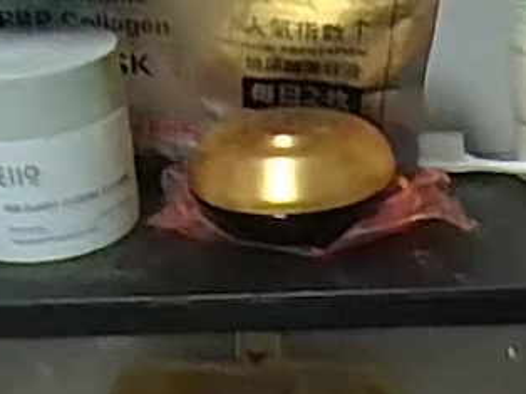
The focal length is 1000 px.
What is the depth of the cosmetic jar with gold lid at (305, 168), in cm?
38.6
